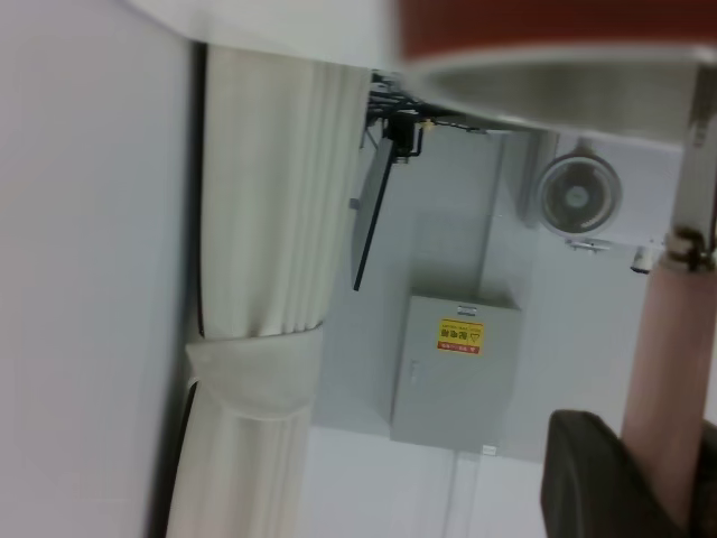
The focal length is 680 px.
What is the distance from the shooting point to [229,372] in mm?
782

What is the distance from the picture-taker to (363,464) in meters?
2.858

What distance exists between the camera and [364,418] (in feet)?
9.240

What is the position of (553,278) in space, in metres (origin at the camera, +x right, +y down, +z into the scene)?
(0.779, 0.015, 2.646)

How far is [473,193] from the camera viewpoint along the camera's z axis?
8.629 feet

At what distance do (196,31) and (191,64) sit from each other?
8.3 cm

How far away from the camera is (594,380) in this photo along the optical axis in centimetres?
269.1

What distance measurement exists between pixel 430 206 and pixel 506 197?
0.291 metres

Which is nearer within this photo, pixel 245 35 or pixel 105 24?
pixel 105 24

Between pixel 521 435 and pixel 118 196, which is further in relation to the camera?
pixel 521 435

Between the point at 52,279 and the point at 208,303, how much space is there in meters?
0.291

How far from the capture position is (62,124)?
468mm

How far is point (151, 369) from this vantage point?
0.702 m

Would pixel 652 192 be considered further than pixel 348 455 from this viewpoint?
No

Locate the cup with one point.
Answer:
(559, 28)

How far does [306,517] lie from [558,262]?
1493 millimetres

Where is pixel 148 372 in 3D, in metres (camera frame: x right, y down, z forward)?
(-0.207, 0.100, 0.696)

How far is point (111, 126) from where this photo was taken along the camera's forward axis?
1.774ft
